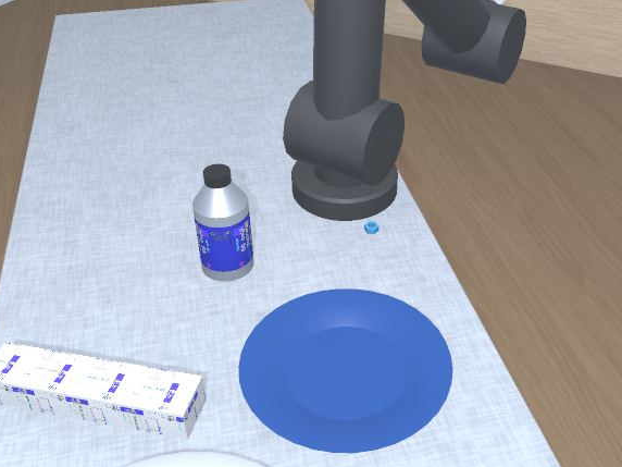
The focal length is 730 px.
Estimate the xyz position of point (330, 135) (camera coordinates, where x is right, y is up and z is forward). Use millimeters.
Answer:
(23, 121, 890)

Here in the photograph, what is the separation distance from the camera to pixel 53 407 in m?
0.709

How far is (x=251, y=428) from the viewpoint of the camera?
696 millimetres

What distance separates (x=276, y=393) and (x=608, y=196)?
82.92 inches

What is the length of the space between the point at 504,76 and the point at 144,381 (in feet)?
2.186

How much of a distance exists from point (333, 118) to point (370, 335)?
27.6 centimetres

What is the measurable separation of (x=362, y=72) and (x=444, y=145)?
78.84 inches

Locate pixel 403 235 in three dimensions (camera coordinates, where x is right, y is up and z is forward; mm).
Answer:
(118, -3, 918)

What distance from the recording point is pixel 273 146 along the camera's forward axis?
1.096 m

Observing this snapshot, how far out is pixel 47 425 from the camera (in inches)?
27.88

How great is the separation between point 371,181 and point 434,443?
1.173 ft

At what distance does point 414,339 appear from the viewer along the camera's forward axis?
0.763m

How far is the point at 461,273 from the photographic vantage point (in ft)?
7.234

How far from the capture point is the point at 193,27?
1466 millimetres

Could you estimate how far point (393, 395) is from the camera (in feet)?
2.344

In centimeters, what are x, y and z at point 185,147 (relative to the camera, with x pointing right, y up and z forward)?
(-18.9, 12.9, 110.0)

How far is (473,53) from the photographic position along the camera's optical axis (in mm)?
1006

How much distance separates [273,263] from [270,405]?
22.2 centimetres
